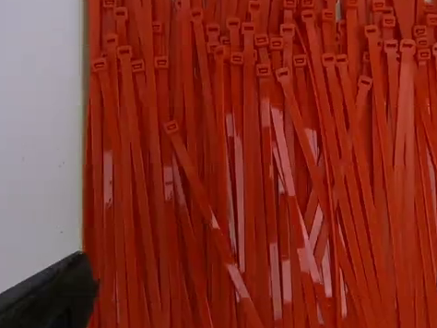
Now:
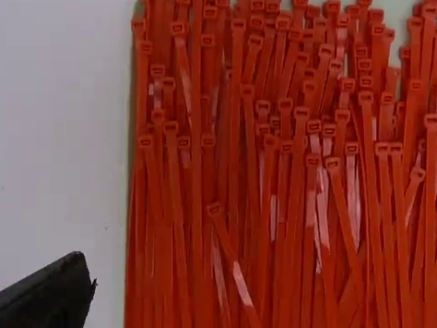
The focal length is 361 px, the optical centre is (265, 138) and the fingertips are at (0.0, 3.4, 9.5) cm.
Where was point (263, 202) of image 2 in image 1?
[219, 115]
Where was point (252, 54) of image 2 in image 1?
out of view
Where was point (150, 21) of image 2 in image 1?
out of view
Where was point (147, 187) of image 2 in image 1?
[102, 109]
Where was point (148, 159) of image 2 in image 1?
[103, 82]
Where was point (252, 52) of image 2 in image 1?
out of view
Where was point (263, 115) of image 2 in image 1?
[213, 37]
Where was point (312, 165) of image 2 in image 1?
[263, 74]
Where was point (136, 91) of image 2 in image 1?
[89, 21]
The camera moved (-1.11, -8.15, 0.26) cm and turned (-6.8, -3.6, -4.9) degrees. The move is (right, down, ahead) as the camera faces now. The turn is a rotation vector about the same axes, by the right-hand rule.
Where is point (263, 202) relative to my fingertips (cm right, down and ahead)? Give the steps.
In image 1: (219, 115)
Lens distortion: small
With the camera's turn undone = (219, 115) rotated by (6.8, 3.6, 4.9) degrees = (245, 69)
Disparity in y = 69 - 202 = -133 px
Pixels from centre = 69 - 138 = -69 px
Depth = (focal length * move down - pixels from centre * move ahead) / disparity = (361 * (-8.15) - (-69) * 0.26) / (-133) = (-2942.15 - (-17.94)) / (-133) = -2924.21 / (-133) = 22.0 cm
Right of the camera = (x - centre x) * depth / focal length = (263 - 265) * 22.0 / 361 = -0.1 cm
Down from the camera = (y - centre y) * depth / focal length = (202 - 138) * 22.0 / 361 = 3.9 cm
From the fingertips = (right, down, depth) - fingertips = (-0.1, 3.9, 22.0) - (0.0, 3.4, 9.5) = (-0.1, 0.5, 12.5) cm
Would the fingertips close on that exact spot? no
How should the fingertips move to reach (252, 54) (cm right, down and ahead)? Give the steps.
In image 1: out of view, so can't triangulate
Depth: about 22.3 cm
Right of the camera = (x - centre x) * depth / focal length = (252 - 265) * 22.3 / 361 = -0.8 cm
Down from the camera = (y - centre y) * depth / focal length = (54 - 138) * 22.3 / 361 = -5.2 cm
From the fingertips = (right, down, depth) - fingertips = (-0.8, -5.2, 22.3) - (0.0, 3.4, 9.5) = (-0.8, -8.6, 12.8) cm
Would the fingertips close on that exact spot? no
